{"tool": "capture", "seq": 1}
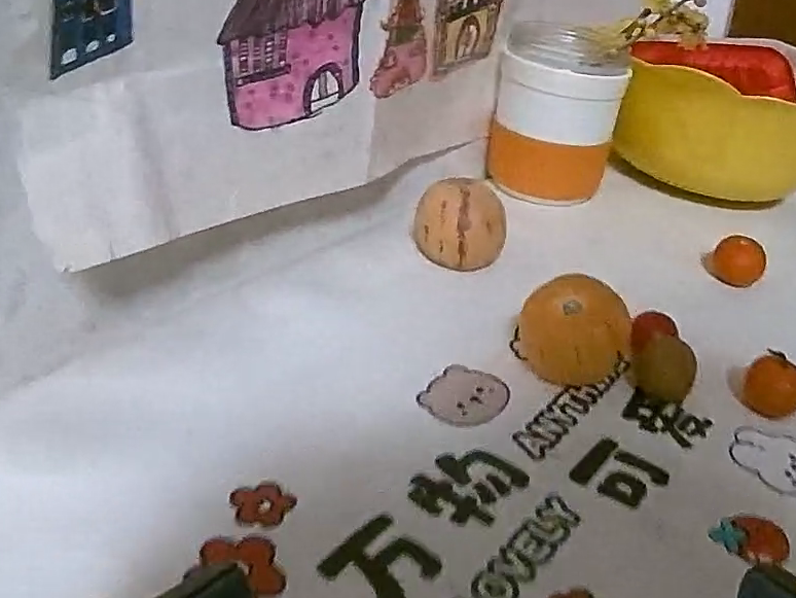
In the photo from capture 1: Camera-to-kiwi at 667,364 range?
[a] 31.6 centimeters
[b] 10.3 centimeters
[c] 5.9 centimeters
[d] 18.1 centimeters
a
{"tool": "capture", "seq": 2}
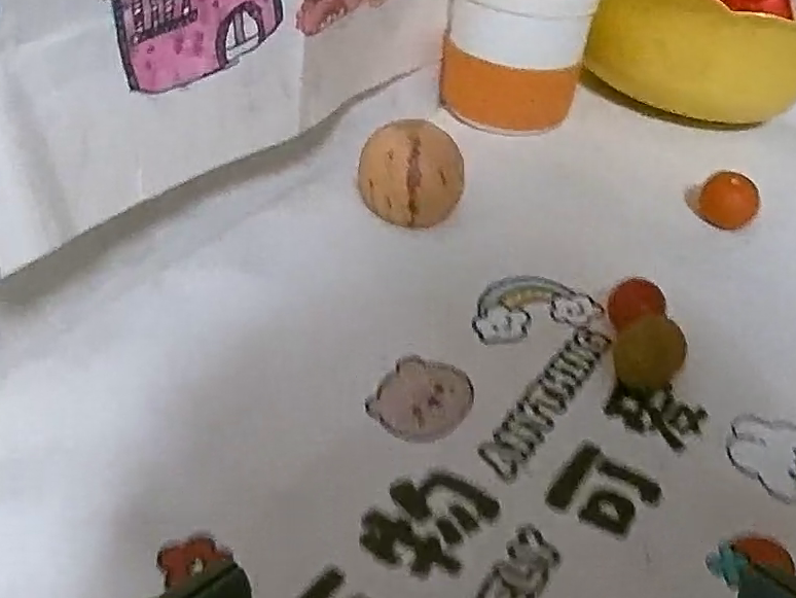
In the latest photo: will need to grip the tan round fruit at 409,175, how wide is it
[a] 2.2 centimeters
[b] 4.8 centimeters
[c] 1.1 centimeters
b
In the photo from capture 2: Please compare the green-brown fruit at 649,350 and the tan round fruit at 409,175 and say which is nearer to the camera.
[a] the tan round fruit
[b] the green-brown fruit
b
